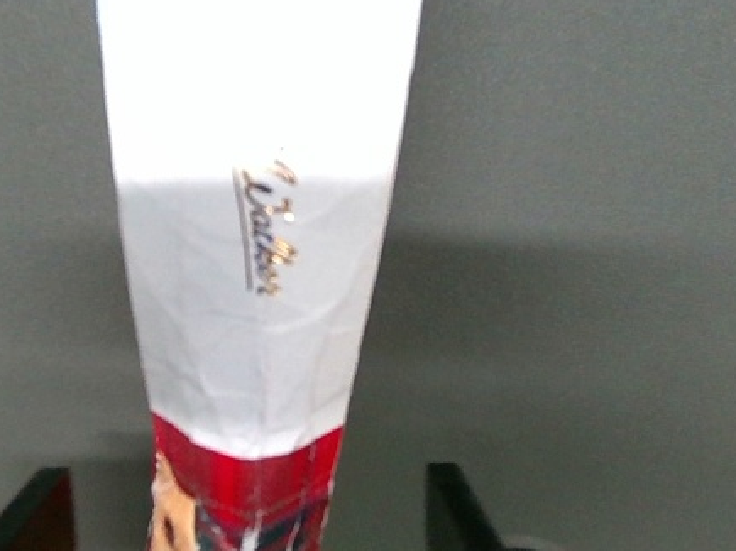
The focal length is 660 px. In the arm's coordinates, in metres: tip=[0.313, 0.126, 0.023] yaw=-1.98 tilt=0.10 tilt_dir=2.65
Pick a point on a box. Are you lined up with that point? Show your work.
Box: at (254, 272)
Spot straight below the gripper: (249, 424)
Offset right in the image ≈ 0.009 m
Offset up in the image ≈ 0.070 m
Image right, in the arm's axes = (cos(yaw), sin(yaw)) = (cos(-1.98), sin(-1.98)) = (-0.398, -0.917)
Image up, in the arm's axes = (-sin(yaw), cos(yaw)) = (0.917, -0.398)
Move = offset right × image right + offset up × image up = 0.009 × (-0.398, -0.917) + 0.070 × (0.917, -0.398) = (0.061, -0.036) m
New position = tip + move = (0.313, 0.126) + (0.061, -0.036) = (0.374, 0.090) m
Length of the move = √(0.061² + (-0.036)²) = 0.071 m
Lined up (within 0.02 m)? 0.071 ≥ 0.02, so no
